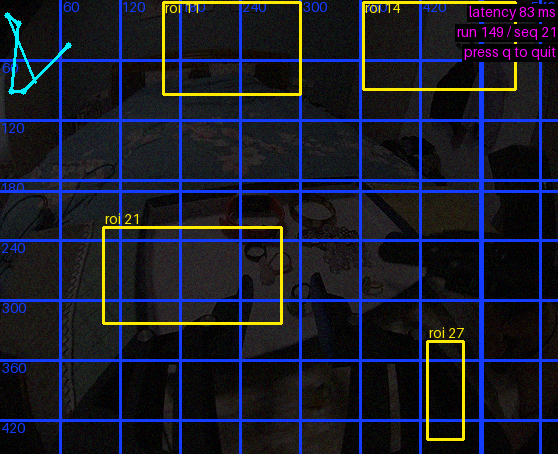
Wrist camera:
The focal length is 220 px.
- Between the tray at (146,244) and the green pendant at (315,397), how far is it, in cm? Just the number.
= 19.7
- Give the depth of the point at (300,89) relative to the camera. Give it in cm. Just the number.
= 203.2
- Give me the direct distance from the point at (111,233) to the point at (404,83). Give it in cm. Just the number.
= 227.7
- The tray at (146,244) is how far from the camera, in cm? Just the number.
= 18.1
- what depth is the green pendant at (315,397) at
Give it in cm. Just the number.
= 11.0
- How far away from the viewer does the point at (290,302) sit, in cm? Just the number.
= 16.9
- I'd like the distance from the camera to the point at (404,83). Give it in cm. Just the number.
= 144.6
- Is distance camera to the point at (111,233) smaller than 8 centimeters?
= No
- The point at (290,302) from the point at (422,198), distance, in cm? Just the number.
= 36.2
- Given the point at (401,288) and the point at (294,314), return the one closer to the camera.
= point at (294,314)
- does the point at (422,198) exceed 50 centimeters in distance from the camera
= No
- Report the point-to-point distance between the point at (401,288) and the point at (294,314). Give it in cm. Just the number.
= 12.5
